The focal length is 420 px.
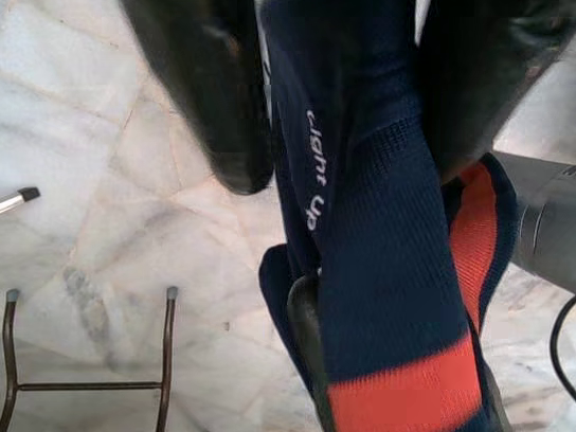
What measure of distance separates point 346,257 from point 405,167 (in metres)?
0.020

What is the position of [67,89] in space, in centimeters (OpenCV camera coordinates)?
(-41.4, -23.8, 80.3)

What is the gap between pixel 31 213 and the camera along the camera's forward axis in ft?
3.038

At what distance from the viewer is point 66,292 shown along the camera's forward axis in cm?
103.7

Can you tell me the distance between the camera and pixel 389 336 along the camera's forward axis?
0.269 ft

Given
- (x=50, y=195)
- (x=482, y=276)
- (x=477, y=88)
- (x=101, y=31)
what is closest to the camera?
(x=477, y=88)

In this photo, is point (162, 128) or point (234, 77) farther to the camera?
point (162, 128)

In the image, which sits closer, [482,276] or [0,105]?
[482,276]

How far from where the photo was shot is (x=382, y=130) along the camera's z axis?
0.073 meters

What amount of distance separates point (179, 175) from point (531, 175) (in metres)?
0.714

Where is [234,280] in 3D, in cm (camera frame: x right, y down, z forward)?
(-13.1, 15.7, 104.0)

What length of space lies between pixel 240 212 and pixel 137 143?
257 mm

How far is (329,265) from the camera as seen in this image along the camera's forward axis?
0.083 m

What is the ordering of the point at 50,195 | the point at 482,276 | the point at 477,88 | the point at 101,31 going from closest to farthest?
the point at 477,88 < the point at 482,276 < the point at 101,31 < the point at 50,195

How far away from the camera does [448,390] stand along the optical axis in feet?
0.269

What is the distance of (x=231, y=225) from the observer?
962 millimetres

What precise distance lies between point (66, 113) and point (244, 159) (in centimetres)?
86.3

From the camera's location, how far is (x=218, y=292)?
106.1cm

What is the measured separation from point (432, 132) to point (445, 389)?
0.050m

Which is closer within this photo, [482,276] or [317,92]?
[317,92]

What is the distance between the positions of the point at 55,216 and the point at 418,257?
1007 mm

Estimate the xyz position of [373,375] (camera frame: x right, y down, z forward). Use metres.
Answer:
(0.017, 0.033, 0.086)

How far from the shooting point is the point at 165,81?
66 mm
